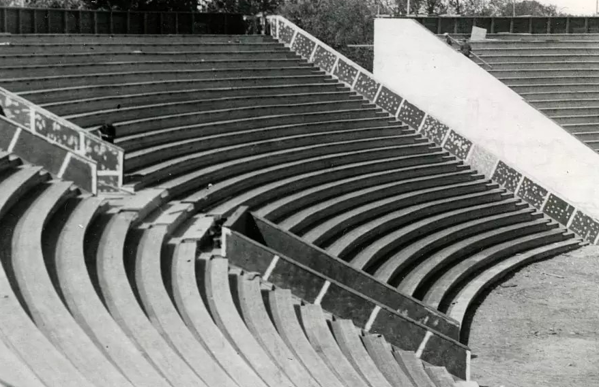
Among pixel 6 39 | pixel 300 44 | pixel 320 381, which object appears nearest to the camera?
pixel 320 381

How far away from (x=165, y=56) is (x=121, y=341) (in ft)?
49.1

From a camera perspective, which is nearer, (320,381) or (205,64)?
(320,381)

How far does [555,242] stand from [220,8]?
15593 millimetres

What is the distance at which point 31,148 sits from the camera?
39.2ft

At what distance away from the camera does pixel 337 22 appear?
37.7m

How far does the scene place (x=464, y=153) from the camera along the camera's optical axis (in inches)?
862

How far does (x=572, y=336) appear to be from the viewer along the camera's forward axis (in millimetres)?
14108

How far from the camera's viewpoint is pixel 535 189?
21.1 meters

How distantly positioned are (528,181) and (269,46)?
7.19m

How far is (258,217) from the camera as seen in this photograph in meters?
13.7

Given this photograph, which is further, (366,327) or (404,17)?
(404,17)

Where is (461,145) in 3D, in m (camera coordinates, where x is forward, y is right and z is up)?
(22.03, 3.45, 1.01)

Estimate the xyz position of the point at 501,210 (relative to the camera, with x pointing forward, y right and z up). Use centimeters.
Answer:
(2013, 394, -34)

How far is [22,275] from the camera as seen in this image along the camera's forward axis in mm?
7835

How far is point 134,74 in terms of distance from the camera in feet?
63.1

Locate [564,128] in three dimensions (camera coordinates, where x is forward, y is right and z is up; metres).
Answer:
(23.04, 5.83, 1.42)

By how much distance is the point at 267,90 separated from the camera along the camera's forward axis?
21457 millimetres

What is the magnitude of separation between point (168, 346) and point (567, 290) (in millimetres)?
10628

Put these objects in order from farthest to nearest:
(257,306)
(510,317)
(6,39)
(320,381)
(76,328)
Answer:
1. (6,39)
2. (510,317)
3. (257,306)
4. (320,381)
5. (76,328)

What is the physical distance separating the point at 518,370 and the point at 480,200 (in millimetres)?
7635

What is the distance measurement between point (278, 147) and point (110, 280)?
9.42 m

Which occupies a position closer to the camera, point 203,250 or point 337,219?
point 203,250
